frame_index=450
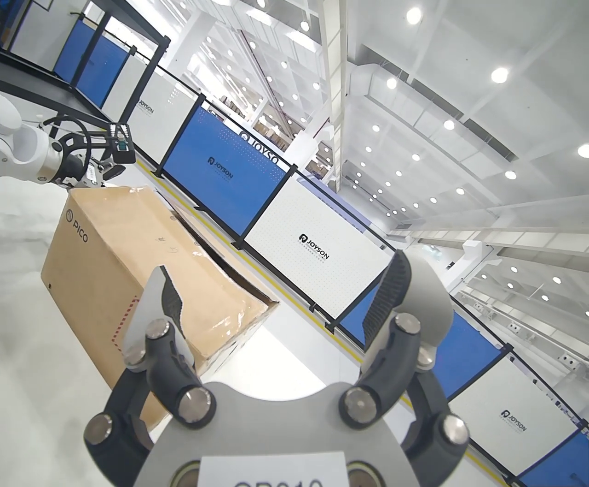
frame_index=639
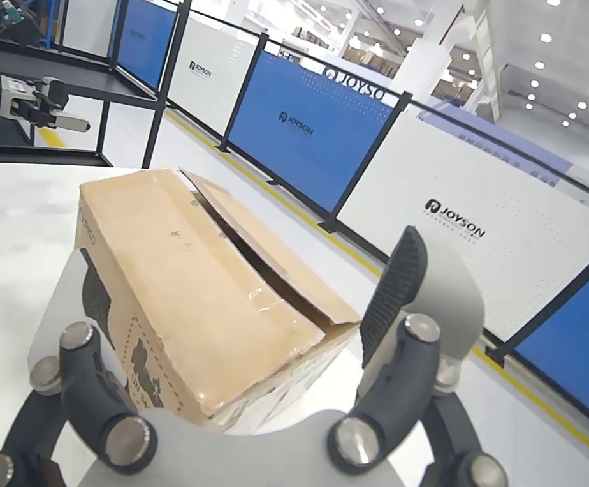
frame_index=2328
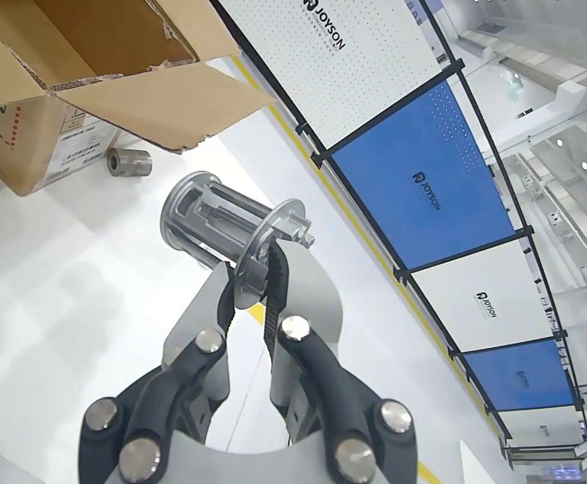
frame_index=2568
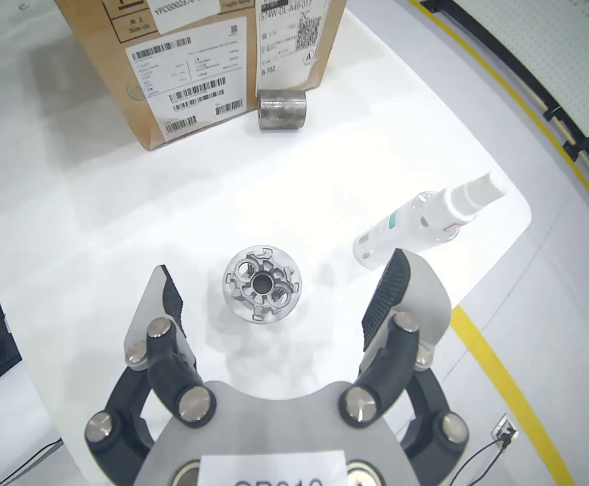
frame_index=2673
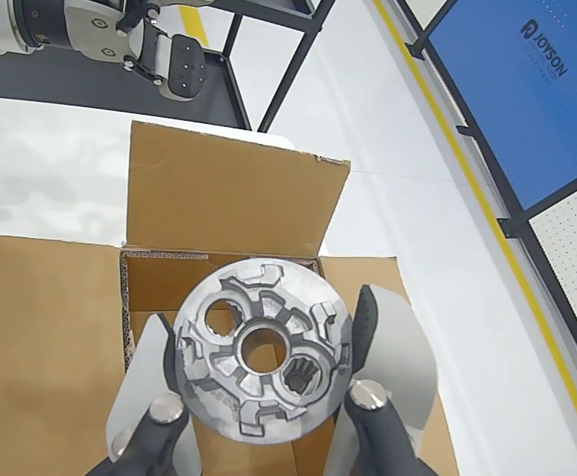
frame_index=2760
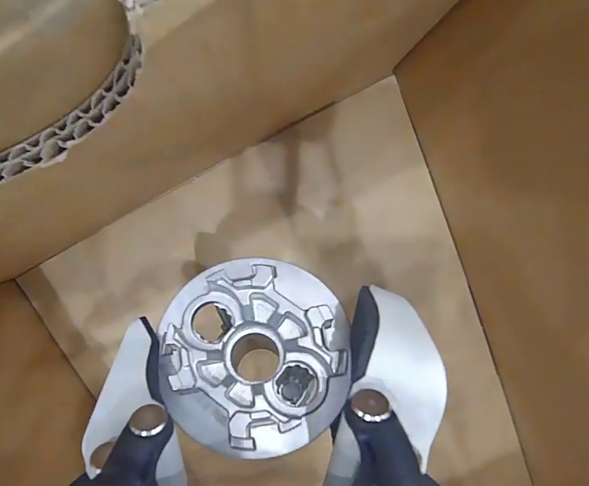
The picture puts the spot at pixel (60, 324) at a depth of 0.20 m.
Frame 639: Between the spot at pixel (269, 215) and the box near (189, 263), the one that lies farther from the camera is the spot at pixel (269, 215).
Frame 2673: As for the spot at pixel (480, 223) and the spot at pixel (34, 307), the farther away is the spot at pixel (480, 223).
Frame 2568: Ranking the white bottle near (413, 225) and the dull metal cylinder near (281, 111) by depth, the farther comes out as the dull metal cylinder.
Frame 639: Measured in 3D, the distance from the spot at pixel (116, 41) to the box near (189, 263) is 1.10 m.
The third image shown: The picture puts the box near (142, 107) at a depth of 0.24 m.
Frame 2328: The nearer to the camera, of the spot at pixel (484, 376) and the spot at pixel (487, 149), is the spot at pixel (487, 149).
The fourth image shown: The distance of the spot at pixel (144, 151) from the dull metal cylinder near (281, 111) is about 0.15 m.
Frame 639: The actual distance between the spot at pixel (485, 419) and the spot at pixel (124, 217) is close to 1.86 m.
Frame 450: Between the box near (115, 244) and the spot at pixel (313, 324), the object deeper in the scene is the spot at pixel (313, 324).
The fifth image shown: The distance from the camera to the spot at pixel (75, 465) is 0.25 m.
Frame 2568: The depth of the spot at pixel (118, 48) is 0.14 m.
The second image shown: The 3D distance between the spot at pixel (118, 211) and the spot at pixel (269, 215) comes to 1.97 m.
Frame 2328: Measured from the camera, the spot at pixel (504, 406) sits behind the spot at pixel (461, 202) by 1.38 m.
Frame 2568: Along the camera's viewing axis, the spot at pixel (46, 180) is 0.21 m out.
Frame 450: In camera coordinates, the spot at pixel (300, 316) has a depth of 2.22 m.
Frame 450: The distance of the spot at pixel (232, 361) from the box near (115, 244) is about 0.33 m.
